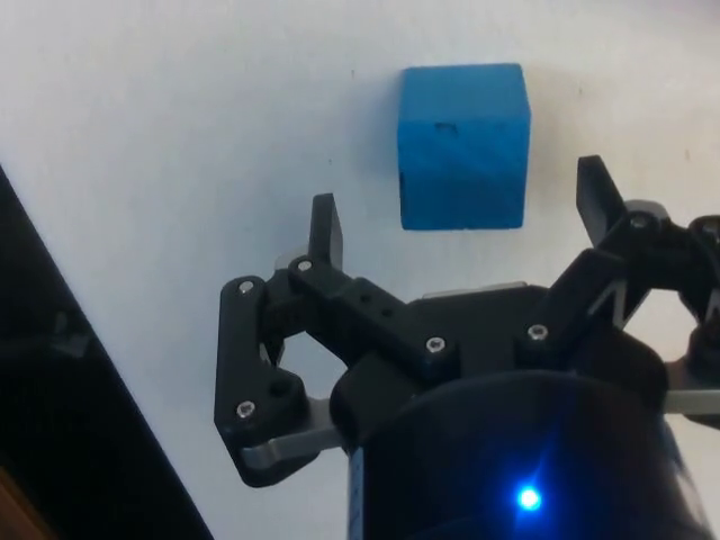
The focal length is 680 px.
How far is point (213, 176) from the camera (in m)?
0.335
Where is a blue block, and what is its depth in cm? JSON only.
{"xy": [464, 126], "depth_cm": 24.5}
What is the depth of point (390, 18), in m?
0.279
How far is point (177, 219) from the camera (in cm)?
35.4
